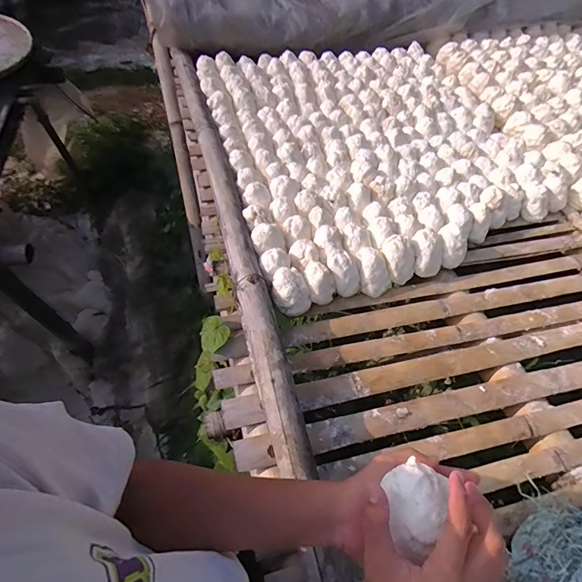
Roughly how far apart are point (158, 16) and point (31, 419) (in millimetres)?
1354

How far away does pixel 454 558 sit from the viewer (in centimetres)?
30.4

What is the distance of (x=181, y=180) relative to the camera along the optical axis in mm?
1465

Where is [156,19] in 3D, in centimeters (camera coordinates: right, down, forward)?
(-42.9, -86.7, 119.9)

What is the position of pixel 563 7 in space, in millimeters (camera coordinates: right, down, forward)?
(1040, -1083, 1436)

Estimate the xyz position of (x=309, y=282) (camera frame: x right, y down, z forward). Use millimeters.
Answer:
(38, -17, 779)

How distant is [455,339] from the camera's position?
79.6 centimetres

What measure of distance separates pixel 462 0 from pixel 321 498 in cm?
165.2

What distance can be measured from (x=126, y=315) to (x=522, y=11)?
75.79 inches

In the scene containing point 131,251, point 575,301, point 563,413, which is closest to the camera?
point 563,413

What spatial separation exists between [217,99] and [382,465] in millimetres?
1053

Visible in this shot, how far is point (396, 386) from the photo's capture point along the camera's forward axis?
0.725 m

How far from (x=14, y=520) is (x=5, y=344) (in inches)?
52.93

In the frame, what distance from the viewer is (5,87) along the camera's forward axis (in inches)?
46.31

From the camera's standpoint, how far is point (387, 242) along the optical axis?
0.827 m

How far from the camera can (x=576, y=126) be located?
113.6 centimetres

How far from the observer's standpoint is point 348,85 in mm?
1190

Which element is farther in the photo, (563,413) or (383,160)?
(383,160)

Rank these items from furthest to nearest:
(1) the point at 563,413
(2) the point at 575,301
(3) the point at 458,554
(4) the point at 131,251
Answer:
(4) the point at 131,251, (2) the point at 575,301, (1) the point at 563,413, (3) the point at 458,554

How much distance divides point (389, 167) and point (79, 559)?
0.996 meters

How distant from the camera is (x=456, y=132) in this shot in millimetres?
1111

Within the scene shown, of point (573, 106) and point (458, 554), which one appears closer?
point (458, 554)

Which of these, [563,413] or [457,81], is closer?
[563,413]
